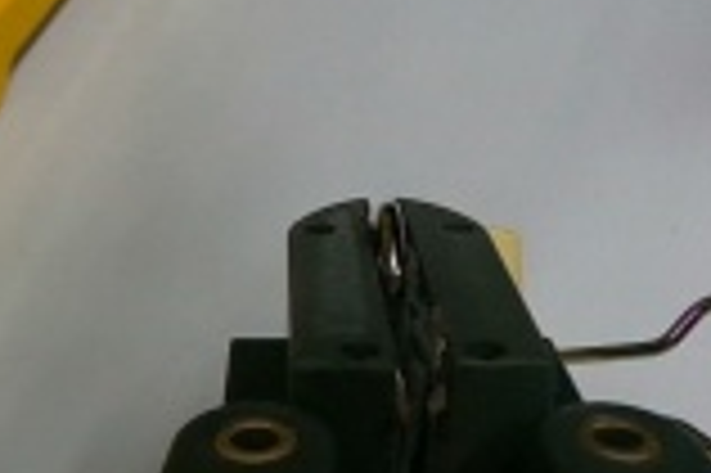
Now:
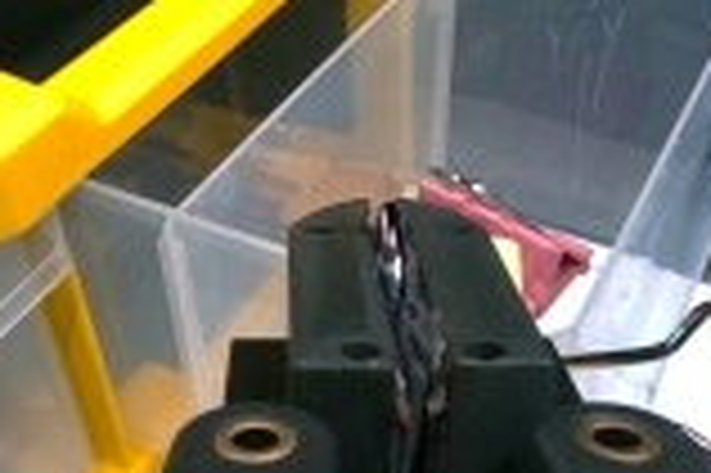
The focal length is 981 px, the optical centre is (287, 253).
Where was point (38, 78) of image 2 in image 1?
out of view
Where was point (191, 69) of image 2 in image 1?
out of view
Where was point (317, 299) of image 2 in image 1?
on the gripper
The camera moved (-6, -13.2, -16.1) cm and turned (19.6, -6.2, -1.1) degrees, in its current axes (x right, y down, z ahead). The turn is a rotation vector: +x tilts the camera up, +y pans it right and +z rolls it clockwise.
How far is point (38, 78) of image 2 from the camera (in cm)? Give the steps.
Match in image 1: out of view, so can't triangulate
Depth by eye: about 17.1 cm
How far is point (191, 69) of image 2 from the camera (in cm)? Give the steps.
Match in image 1: out of view, so can't triangulate
Depth by eye: about 18.0 cm
